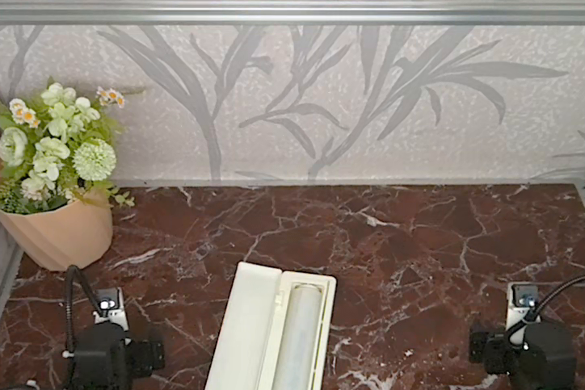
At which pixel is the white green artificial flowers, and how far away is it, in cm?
(78, 132), 88.4 cm
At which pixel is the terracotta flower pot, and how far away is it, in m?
(81, 229), 0.960 m
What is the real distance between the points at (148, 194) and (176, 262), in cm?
19.7
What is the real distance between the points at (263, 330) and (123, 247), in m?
0.371
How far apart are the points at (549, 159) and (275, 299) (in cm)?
68.2
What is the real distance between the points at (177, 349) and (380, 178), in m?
0.562
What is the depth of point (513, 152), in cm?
122.6
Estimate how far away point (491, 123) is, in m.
1.171
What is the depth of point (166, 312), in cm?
105.9
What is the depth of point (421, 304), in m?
1.057
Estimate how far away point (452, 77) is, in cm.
108.7
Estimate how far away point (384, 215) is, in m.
1.186
